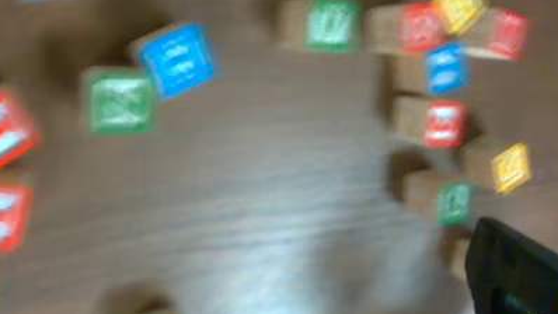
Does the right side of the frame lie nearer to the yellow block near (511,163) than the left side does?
yes
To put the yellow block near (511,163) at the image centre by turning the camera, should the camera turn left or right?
right
